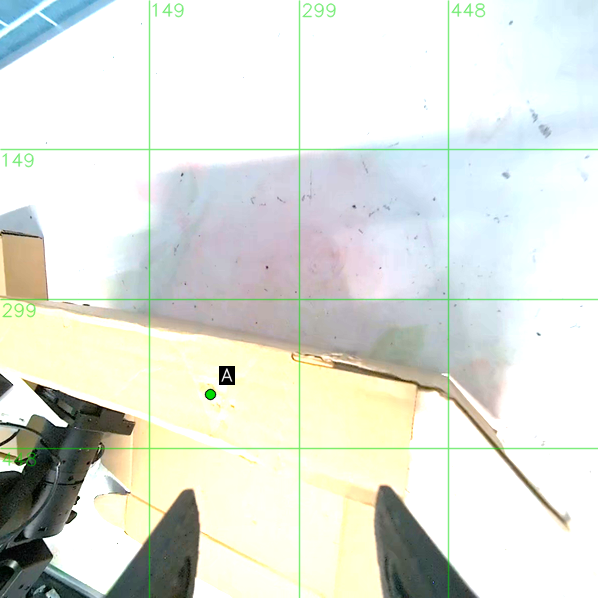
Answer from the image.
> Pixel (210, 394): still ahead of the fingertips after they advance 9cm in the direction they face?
no
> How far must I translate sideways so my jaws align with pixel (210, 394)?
3.2cm left
